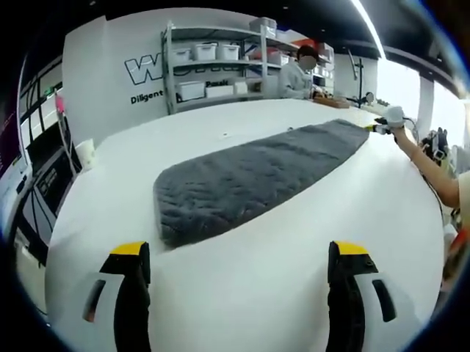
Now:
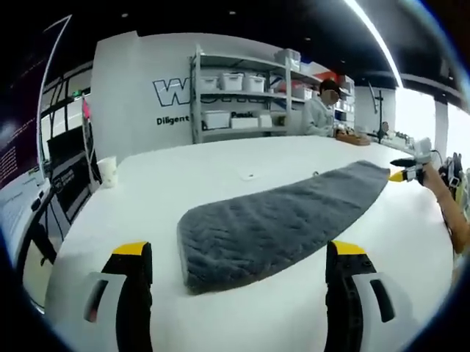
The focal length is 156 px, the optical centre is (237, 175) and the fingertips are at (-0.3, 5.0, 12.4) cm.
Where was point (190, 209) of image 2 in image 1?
[165, 169]
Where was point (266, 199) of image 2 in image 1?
[239, 152]
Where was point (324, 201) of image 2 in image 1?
[299, 152]
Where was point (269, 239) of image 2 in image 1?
[243, 187]
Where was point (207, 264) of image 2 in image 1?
[181, 215]
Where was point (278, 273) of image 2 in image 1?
[255, 219]
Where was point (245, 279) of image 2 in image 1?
[220, 226]
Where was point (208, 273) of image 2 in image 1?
[183, 223]
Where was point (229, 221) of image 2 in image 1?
[203, 175]
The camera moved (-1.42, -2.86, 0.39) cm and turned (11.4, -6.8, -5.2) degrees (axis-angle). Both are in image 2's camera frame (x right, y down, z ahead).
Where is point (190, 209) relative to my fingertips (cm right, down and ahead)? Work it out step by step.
Same point in image 1: (165, 169)
Lens distortion: too large to triangulate
Depth by eye: about 26.3 cm
Right of the camera: about -8.3 cm
Down from the camera: about 6.0 cm
Offset = (right, down, depth) - fingertips = (-8.3, 6.0, 26.3) - (-0.3, 5.0, 12.4) = (-8.0, 1.0, 13.9) cm
Would the fingertips close on that exact spot? no
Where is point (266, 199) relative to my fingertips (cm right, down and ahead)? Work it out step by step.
Same point in image 1: (239, 152)
Lens distortion: small
Without the rotation = (239, 152) rotated by (-11.4, 6.8, 5.2) degrees = (258, 184)
Shift in y = 184 - 199 = -15 px
Pixels from centre = 184 - 175 = 9 px
Depth = (focal length * move down - pixels from centre * move ahead) / shift = (156 * (-2.86) - 9 * 0.39) / (-15) = (-446.16 - 3.51) / (-15) = -449.67 / (-15) = 30.0 cm
Right of the camera = (x - centre x) * depth / focal length = (266 - 237) * 30.0 / 156 = 5.6 cm
Down from the camera = (y - centre y) * depth / focal length = (199 - 175) * 30.0 / 156 = 4.6 cm
Offset = (right, down, depth) - fingertips = (5.6, 4.6, 30.0) - (-0.3, 5.0, 12.4) = (5.9, -0.4, 17.6) cm
Would the fingertips close on that exact spot? no
